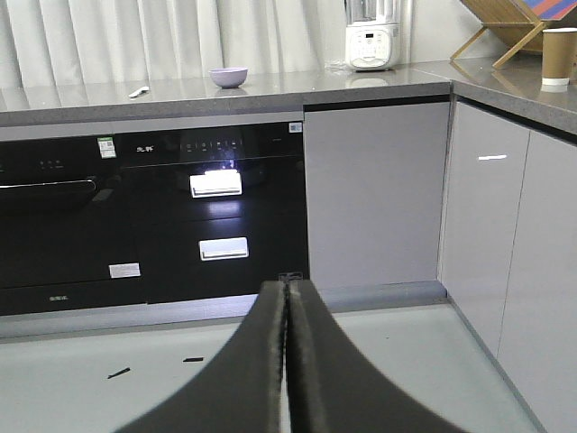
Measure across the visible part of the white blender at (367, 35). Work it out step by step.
True size ~ 19.4 cm
Edge pixels: (346, 35), (399, 35)
Size in the image = 399 - 346 = 53 px
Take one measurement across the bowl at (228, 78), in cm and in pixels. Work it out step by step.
True size ~ 11.2 cm
Edge pixels: (211, 78), (245, 78)
Size in the image = 245 - 211 = 34 px
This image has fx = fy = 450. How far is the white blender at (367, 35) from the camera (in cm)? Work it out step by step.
Distance from the camera = focal length * true size / size in the image = 450 * 19.4 / 53 = 164.7 cm
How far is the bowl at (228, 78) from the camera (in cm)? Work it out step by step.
Distance from the camera = focal length * true size / size in the image = 450 * 11.2 / 34 = 148.2 cm
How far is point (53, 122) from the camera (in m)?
1.36
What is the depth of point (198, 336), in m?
1.61
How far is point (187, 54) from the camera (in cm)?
191.5
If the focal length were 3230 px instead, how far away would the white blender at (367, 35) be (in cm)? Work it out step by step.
Distance from the camera = focal length * true size / size in the image = 3230 * 19.4 / 53 = 1182.3 cm
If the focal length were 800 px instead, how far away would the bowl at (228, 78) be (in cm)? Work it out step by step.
Distance from the camera = focal length * true size / size in the image = 800 * 11.2 / 34 = 263.5 cm
